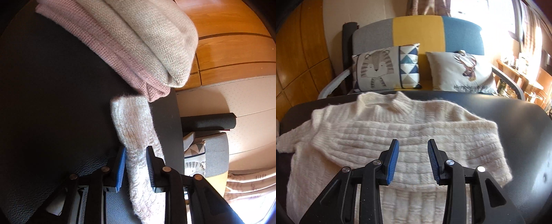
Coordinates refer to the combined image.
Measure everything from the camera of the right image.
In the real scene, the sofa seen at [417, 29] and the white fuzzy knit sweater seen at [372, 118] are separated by 29 inches, point to point.
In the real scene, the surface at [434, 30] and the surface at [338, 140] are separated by 33 inches, point to point.
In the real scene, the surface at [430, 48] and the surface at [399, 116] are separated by 26 inches, point to point.
